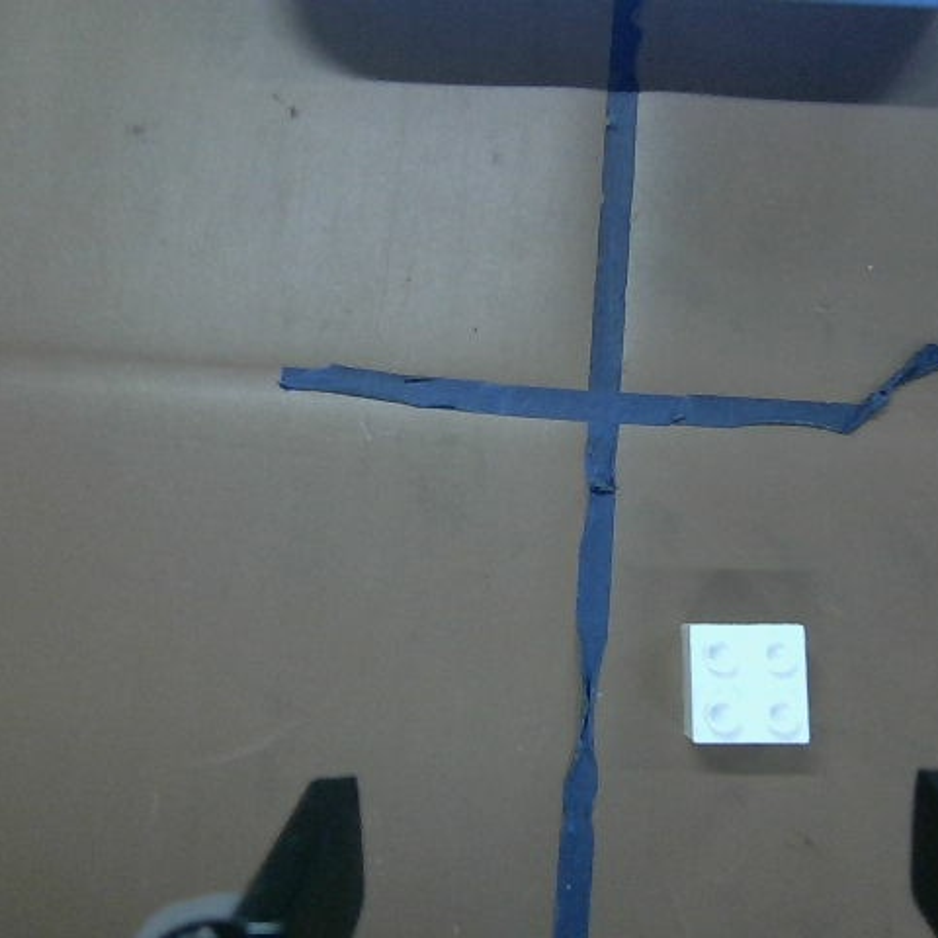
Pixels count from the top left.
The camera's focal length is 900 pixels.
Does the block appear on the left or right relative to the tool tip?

right

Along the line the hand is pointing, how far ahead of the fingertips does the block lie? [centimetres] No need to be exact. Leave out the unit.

9

